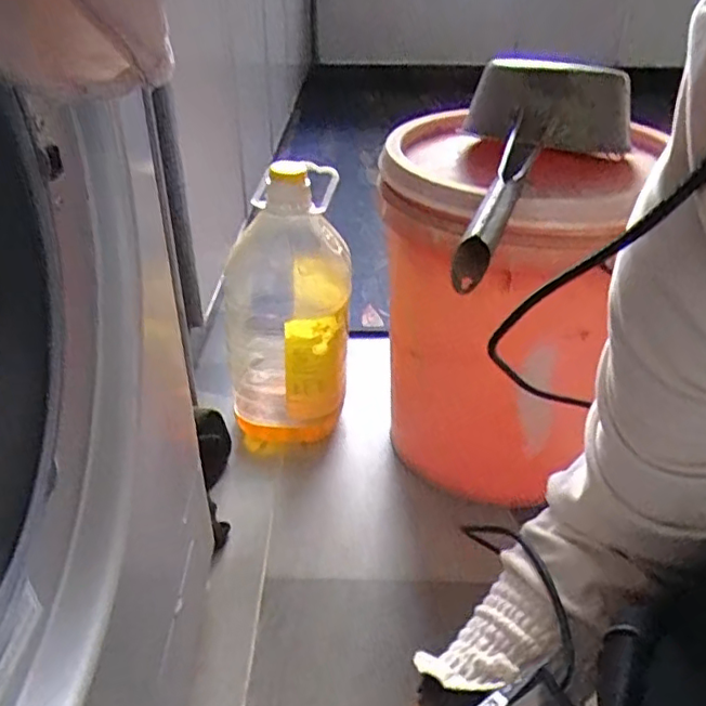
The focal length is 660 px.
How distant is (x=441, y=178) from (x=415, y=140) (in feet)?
0.158

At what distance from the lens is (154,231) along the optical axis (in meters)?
0.703

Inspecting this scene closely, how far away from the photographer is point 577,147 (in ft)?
2.015

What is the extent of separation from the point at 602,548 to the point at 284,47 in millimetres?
2200

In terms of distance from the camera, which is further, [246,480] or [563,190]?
[246,480]

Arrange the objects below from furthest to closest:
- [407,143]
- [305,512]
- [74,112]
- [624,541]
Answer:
[305,512]
[407,143]
[624,541]
[74,112]

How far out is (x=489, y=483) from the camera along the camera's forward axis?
76.8 centimetres

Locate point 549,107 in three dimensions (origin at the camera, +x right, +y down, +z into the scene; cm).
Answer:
(17.3, -21.6, 58.4)

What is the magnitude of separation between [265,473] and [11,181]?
0.534 meters

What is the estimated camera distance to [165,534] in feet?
2.100

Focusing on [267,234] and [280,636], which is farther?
[267,234]

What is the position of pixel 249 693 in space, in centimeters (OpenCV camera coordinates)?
(-9.0, 29.7, 57.7)

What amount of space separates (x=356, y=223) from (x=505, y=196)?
0.907 metres

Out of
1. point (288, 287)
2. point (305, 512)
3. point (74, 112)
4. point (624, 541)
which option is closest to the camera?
point (74, 112)

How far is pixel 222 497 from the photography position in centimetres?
76.1

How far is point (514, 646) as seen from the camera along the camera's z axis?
375 millimetres

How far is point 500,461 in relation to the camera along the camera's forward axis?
29.73 inches

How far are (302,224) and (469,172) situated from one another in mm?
197

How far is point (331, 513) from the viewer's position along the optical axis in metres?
0.772

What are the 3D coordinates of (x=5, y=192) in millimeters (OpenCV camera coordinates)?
(-186, -86, 356)

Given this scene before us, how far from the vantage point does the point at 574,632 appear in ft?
1.227

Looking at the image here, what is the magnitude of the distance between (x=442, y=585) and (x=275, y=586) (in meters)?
0.171
